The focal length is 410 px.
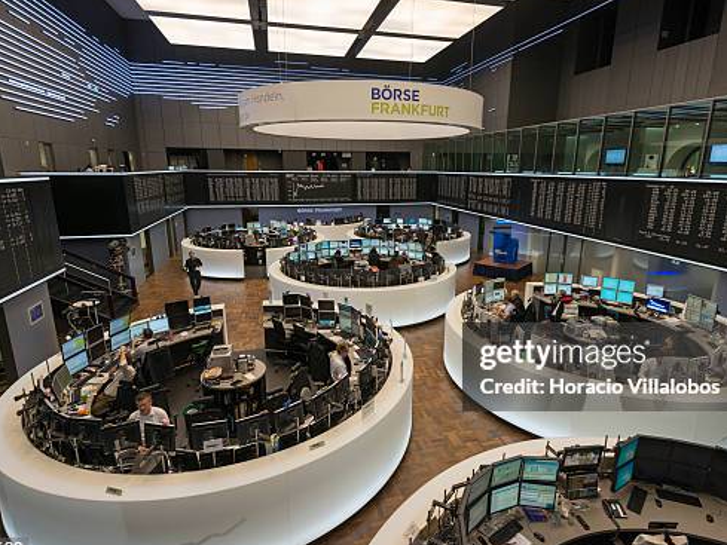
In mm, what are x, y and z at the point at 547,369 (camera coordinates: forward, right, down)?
(6023, 2762, 1439)

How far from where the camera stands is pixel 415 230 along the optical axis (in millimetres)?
17716

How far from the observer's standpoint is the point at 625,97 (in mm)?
12063

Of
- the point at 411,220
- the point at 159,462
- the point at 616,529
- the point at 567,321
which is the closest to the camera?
the point at 616,529

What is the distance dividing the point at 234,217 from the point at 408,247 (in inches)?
416

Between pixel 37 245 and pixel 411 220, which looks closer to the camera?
pixel 37 245

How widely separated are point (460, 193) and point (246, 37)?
10.1 metres

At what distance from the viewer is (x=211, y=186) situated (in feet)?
60.6

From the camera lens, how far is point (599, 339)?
7.42 m

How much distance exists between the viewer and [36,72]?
9.85m

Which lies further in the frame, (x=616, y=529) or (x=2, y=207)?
(x=2, y=207)

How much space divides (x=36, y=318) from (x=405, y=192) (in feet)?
52.3

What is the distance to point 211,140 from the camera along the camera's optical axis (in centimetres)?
2011

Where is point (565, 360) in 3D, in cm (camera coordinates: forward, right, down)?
(612, 308, 133)

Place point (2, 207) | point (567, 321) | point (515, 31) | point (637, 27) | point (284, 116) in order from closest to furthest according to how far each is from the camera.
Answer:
1. point (284, 116)
2. point (2, 207)
3. point (567, 321)
4. point (637, 27)
5. point (515, 31)

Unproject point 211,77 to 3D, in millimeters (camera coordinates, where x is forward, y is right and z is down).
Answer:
(19554, -7120, -9219)

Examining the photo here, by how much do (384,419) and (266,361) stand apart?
4.35 metres

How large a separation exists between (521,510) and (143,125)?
68.9 feet

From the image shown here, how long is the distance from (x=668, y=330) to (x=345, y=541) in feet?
22.9

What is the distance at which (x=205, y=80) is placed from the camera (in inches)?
769

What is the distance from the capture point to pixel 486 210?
1541cm

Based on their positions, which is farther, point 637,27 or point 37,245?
point 637,27

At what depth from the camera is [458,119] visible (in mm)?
5288
